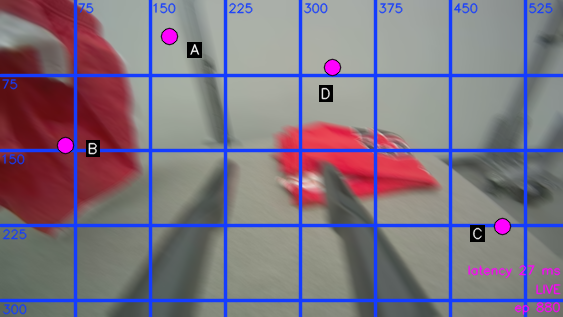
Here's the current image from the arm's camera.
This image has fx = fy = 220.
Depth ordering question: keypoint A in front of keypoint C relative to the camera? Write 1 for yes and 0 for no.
0
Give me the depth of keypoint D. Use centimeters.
Approximately 63.6 centimetres
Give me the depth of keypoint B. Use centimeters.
Approximately 21.8 centimetres
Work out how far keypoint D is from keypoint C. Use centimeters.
Approximately 54.0 centimetres
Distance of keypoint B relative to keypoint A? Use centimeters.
Approximately 46.9 centimetres
